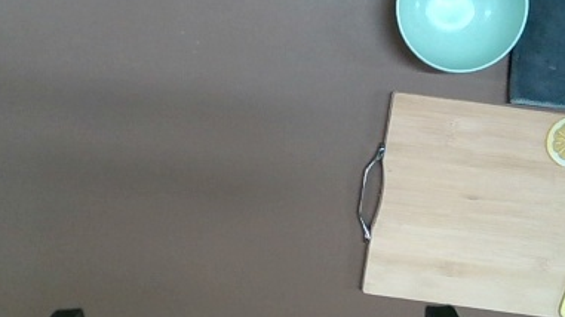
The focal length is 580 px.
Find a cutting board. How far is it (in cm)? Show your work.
Location: (478, 227)
Opposite edges: (506, 312), (536, 110)
Size in pixels = sqrt((536 - 506)^2 + (312 - 110)^2) = 204 px
True size: about 23.6 cm
Depth = focal length * true size / size in pixels = 580 * 23.6 / 204 = 67.1 cm
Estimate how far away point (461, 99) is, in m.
0.64
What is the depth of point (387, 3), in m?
0.62
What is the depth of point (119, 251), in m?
0.67
